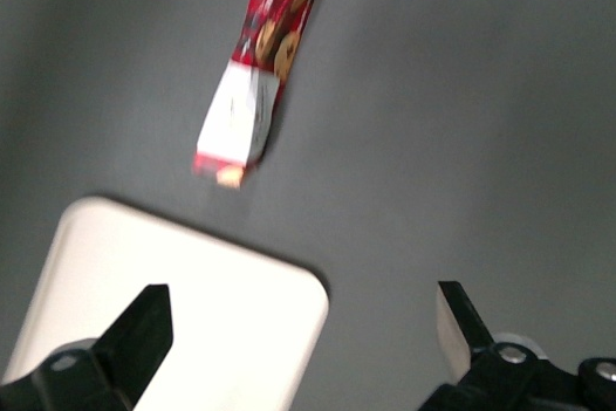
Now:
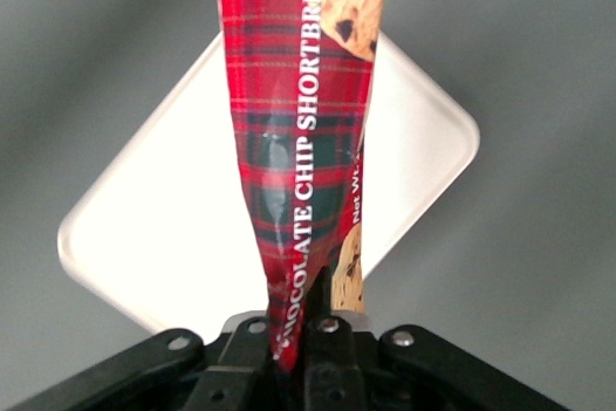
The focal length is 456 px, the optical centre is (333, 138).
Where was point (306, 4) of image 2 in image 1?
out of view
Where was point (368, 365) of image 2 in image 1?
on the gripper
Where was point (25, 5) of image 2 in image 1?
out of view
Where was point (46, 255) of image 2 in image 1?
out of view
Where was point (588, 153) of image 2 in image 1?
[442, 259]
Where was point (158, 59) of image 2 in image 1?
out of view
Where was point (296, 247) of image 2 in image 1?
moved
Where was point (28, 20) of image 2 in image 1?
out of view
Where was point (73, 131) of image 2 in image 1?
out of view
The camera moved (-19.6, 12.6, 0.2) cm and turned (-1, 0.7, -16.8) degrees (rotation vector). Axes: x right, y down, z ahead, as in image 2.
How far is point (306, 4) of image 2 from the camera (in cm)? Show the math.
Match in image 1: out of view, so can't triangulate
Depth by eye ~ 10.0 cm
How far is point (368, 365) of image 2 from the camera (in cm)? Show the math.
Match in image 1: it moves with the camera, so can't triangulate
Depth by eye ~ 10.7 cm
